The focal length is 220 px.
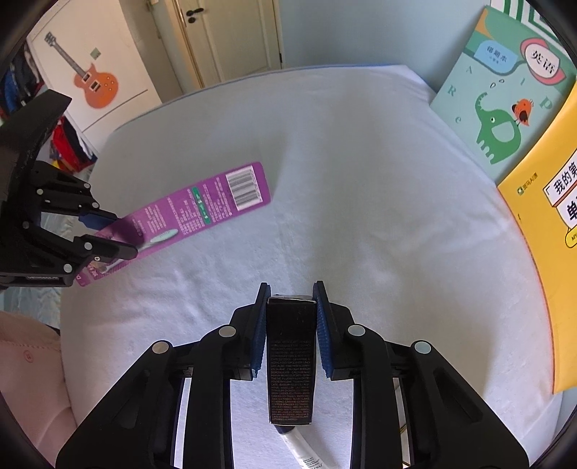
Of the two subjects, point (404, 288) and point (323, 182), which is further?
point (323, 182)

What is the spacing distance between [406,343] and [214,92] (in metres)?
0.457

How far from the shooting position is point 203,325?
6.15 inches

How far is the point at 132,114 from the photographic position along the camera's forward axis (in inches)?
46.53

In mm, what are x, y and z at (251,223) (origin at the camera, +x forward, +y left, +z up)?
(194, 36, 10)

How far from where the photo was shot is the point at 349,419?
116 mm

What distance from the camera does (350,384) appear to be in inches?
5.09

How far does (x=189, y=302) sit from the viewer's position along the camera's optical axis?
16.5 cm

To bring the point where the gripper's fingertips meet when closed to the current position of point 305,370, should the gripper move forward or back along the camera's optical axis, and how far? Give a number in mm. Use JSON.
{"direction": "back", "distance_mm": 34}

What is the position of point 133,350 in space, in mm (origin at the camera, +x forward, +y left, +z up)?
(145, 147, -106)

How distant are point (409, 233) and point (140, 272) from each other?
0.258m

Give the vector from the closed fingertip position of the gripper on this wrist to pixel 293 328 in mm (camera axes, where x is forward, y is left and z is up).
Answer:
(-31, 0, -7)

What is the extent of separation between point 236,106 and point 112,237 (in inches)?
10.00

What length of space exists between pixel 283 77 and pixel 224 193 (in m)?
0.295

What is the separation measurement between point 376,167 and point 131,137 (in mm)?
408

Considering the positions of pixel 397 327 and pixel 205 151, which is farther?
pixel 205 151

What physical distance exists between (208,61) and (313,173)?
5.591 ft

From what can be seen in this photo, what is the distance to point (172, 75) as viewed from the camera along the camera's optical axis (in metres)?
1.361

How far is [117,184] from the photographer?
0.243 metres

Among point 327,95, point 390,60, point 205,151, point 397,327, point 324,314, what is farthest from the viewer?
point 390,60

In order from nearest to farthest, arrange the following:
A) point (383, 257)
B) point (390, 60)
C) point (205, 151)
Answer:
point (383, 257), point (205, 151), point (390, 60)

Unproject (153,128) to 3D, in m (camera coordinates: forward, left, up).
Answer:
(0.297, 0.242, 0.187)

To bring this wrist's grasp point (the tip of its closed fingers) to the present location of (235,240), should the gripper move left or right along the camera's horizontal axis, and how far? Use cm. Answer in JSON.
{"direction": "left", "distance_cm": 5.0}

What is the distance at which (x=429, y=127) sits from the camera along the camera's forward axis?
0.800 feet

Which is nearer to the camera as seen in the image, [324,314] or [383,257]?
[324,314]

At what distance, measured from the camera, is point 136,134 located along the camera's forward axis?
0.984ft

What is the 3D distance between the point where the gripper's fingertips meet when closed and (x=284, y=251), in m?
0.056
